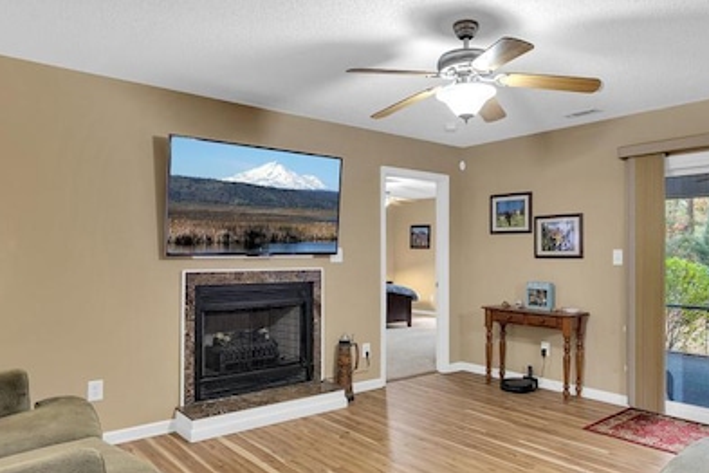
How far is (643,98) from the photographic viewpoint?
3.92m

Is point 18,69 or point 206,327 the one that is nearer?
point 18,69

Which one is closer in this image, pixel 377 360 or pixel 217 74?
pixel 217 74

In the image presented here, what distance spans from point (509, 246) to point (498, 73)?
103 inches

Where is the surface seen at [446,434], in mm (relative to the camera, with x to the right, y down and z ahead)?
(659, 1403, 3745)

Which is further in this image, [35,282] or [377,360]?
[377,360]

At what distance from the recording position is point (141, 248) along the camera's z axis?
3872mm

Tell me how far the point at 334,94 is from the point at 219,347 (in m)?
2.14

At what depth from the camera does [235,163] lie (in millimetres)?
4118

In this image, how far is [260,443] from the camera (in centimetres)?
364

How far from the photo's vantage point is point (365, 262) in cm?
502

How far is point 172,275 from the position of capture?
400cm

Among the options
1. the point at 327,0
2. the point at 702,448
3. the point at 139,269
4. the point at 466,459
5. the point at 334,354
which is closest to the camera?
the point at 702,448

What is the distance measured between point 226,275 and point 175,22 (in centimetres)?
195

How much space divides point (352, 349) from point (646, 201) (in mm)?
2760

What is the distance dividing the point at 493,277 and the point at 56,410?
13.3 ft

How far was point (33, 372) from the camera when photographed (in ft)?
11.4

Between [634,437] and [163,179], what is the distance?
3747mm

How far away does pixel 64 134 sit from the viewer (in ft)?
11.9

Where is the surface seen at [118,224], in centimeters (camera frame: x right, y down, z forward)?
(-158, -7, 379)

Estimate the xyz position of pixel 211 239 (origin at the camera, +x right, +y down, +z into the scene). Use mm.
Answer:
(-1029, 27, 4059)

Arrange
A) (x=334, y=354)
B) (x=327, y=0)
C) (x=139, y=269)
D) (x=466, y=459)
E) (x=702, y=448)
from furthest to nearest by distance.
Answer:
(x=334, y=354), (x=139, y=269), (x=466, y=459), (x=327, y=0), (x=702, y=448)

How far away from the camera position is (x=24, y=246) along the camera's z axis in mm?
3472
